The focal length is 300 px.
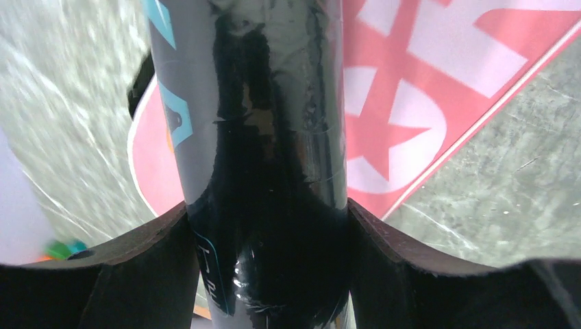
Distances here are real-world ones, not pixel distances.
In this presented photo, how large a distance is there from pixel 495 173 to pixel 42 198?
1.968 feet

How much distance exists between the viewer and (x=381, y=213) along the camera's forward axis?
0.24 meters

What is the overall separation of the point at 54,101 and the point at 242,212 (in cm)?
36.1

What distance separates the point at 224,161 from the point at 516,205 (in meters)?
0.25

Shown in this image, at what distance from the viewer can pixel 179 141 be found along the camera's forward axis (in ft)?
0.31

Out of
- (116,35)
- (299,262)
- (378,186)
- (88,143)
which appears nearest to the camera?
(299,262)

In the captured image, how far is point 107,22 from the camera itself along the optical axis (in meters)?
0.26

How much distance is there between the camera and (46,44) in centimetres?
29.4

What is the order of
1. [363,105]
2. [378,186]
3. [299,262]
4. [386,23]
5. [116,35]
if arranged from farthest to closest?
[116,35] → [378,186] → [363,105] → [386,23] → [299,262]

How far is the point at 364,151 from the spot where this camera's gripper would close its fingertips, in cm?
9.2

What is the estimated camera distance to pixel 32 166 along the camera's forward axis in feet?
1.38

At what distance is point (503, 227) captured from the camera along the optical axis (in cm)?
25.0

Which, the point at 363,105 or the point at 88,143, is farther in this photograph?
the point at 88,143

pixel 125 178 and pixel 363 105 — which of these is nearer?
pixel 363 105

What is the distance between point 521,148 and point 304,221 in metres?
0.20

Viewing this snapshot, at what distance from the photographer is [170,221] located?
0.343ft

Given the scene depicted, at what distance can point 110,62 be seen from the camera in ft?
0.92

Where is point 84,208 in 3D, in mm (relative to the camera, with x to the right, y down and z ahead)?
(-308, 63, 439)

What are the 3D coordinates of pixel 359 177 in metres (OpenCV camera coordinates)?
(0.053, 0.009, 0.227)

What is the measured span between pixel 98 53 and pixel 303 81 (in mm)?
282

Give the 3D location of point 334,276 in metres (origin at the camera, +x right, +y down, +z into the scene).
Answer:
(0.017, 0.041, 0.110)

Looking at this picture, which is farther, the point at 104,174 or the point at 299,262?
the point at 104,174

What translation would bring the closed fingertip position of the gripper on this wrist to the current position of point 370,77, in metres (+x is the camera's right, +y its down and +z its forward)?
(0.057, -0.074, 0.037)

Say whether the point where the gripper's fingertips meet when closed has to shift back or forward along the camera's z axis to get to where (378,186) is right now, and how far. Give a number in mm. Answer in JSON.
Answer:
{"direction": "forward", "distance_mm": 78}

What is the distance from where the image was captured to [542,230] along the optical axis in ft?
0.79

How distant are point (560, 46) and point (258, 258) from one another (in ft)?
0.64

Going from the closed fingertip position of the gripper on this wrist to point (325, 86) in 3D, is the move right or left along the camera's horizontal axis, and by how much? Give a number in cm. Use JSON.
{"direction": "right", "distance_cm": 1.7}
